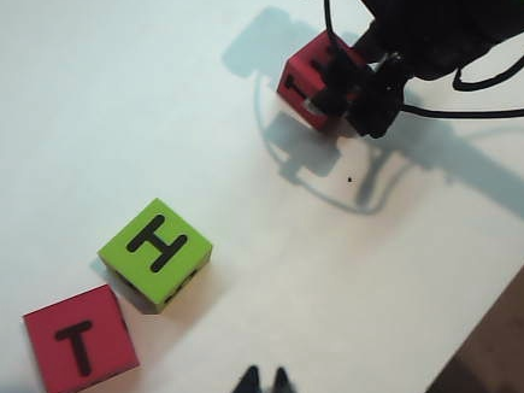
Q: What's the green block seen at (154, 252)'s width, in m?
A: 0.054m
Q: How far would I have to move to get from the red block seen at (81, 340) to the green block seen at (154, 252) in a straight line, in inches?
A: 2.6in
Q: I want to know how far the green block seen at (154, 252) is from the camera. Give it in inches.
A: 13.9in
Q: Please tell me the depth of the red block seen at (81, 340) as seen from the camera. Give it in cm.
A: 32.5cm
